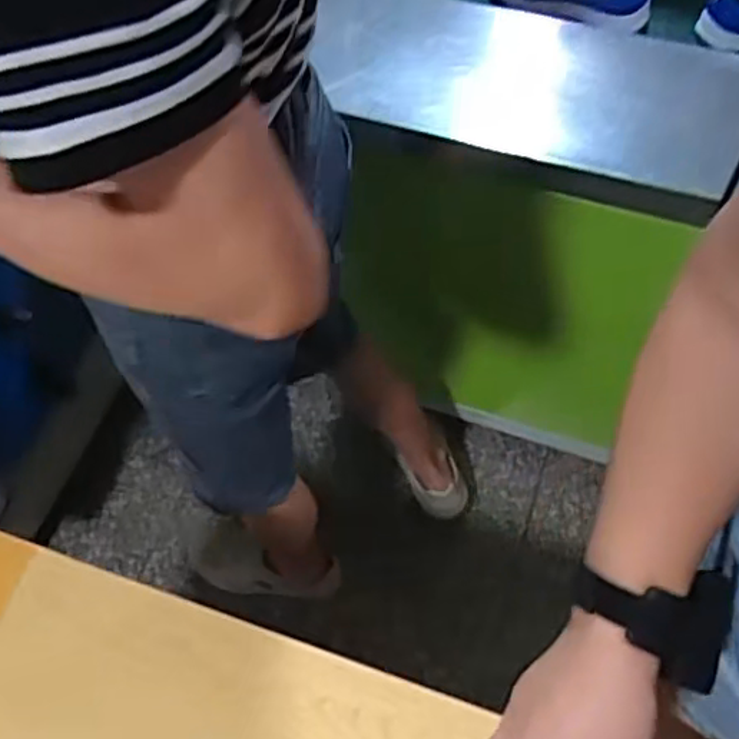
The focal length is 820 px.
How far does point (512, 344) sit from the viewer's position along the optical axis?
1245 mm

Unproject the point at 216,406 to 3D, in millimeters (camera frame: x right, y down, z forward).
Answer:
(-139, 34, 758)

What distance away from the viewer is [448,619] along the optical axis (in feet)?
4.273

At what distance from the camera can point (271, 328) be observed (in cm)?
45.3

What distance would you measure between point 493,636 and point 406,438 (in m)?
0.342

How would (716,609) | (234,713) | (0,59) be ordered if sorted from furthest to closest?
(234,713)
(716,609)
(0,59)

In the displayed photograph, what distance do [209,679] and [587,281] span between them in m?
0.769

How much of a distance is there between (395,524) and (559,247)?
590 millimetres

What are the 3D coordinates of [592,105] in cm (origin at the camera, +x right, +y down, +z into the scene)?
(25.5, -30.0, 94.8)

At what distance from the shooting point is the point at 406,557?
1382 millimetres

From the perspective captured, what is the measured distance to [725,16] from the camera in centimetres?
97.8

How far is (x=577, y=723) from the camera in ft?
1.483

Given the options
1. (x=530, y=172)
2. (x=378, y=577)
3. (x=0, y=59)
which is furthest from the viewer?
(x=378, y=577)

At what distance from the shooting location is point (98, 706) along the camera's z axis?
0.581 meters

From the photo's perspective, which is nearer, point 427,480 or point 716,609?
point 716,609

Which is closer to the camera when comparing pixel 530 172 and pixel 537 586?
pixel 530 172

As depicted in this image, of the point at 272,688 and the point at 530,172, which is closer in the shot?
the point at 272,688

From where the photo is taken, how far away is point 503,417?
1477 mm

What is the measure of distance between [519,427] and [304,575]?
46.7 cm

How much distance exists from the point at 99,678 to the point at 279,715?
0.136 m

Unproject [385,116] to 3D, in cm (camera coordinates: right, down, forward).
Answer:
(2.1, -31.1, 103.4)

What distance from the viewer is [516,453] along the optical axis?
1.510m

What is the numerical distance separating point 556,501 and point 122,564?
0.782 meters
